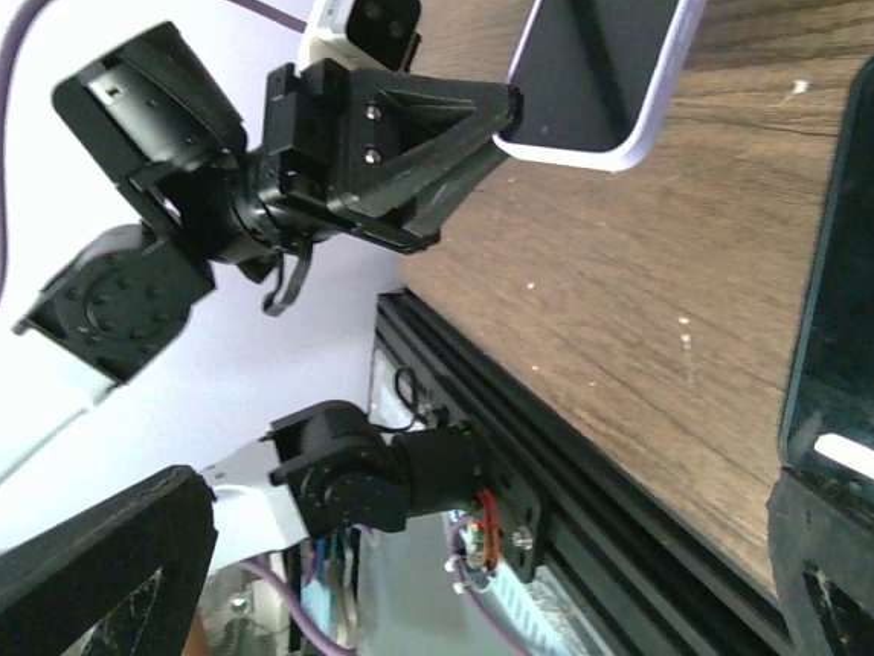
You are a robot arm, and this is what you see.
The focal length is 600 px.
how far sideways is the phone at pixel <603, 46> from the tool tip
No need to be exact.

4 centimetres right

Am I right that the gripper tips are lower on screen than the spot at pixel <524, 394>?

yes

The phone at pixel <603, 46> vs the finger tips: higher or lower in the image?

higher

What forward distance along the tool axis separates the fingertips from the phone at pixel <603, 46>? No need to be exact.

approximately 16 centimetres

